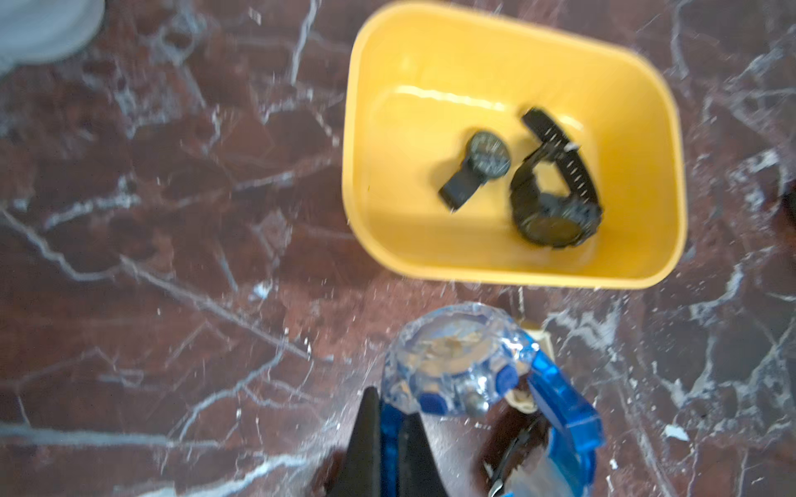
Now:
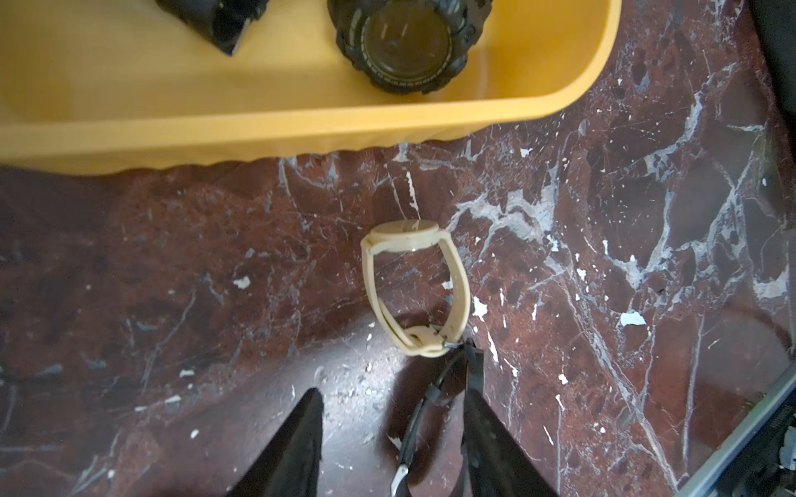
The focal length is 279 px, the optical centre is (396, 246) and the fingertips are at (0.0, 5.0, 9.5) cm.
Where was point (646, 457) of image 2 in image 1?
out of view
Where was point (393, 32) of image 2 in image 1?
[546, 223]
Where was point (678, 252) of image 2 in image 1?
[720, 386]
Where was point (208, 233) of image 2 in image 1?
[411, 302]
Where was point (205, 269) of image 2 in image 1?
[406, 321]
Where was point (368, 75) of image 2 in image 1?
[523, 234]
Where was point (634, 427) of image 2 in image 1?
out of view
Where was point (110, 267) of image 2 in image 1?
[365, 311]
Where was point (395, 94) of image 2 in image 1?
[532, 245]
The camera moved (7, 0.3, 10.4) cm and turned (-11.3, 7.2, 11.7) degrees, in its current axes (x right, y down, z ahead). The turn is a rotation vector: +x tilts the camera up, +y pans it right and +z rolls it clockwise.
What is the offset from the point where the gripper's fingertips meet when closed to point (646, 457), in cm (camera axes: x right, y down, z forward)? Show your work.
Match in image 1: out of view, so can't triangulate
Depth ≈ 21.5 cm
Right of the camera ≈ 19.4 cm
Down from the camera ≈ 15.3 cm
Offset = (right, down, depth) − fingertips = (19.4, 15.3, 21.5) − (0.0, 5.0, 9.5) = (19.4, 10.3, 12.0) cm
Between the fingers? no
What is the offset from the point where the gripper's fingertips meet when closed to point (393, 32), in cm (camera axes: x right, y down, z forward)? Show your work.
Match in image 1: (546, 223)
Lens distortion: small, but non-square pixels can throw off triangulation
Depth ≈ 11.5 cm
Right of the camera ≈ -0.1 cm
Down from the camera ≈ -8.3 cm
Offset = (right, down, depth) − fingertips = (-0.1, -8.3, 11.5) − (0.0, 5.0, 9.5) = (-0.1, -13.3, 2.0) cm
Between the fingers? no
